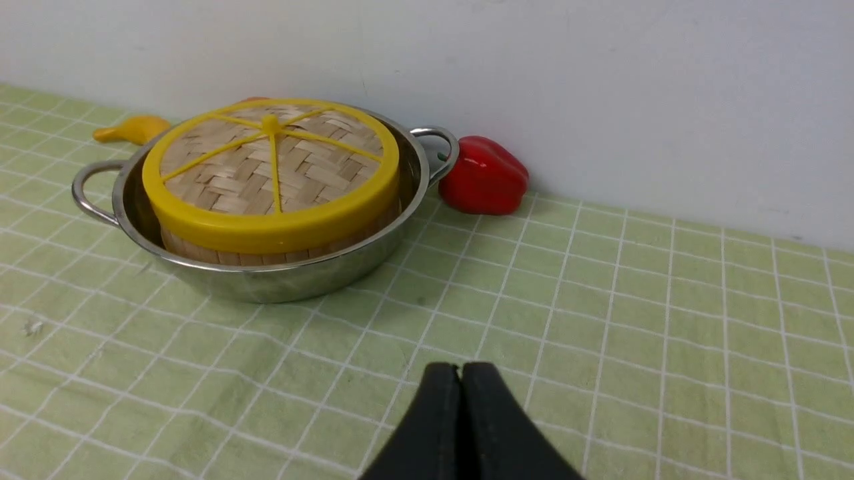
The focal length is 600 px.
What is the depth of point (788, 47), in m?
0.501
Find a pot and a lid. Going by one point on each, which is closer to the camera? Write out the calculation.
Pot: at (271, 284), depth ≈ 48.0 cm
Lid: at (312, 144), depth ≈ 53.8 cm
Comparison: 48.0 < 53.8
Closer to the camera: pot
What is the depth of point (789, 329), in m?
0.509
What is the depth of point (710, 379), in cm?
46.6
